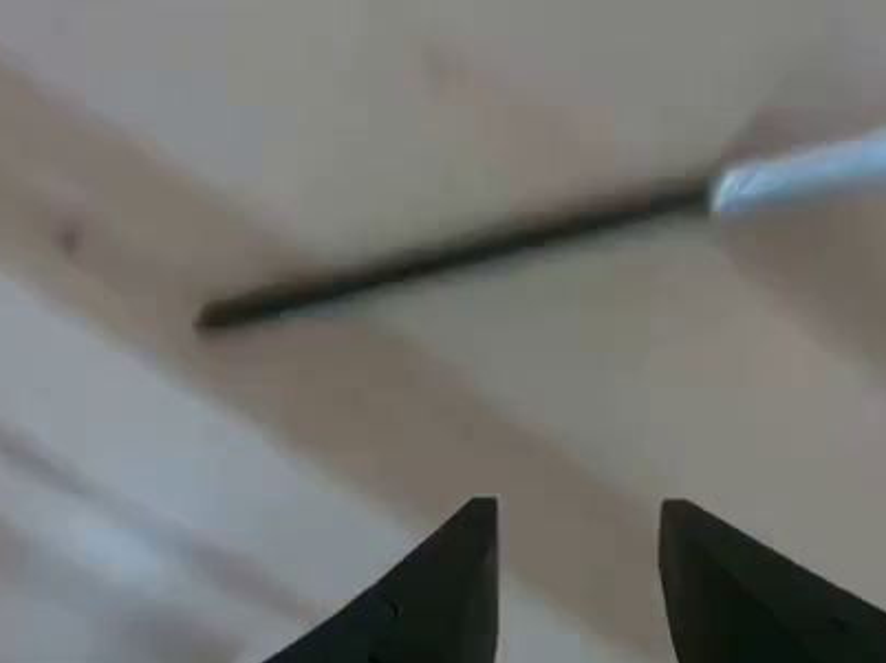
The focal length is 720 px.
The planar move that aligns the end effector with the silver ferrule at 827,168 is 5 cm right and 5 cm up.
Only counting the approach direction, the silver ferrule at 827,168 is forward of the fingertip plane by 4 cm.
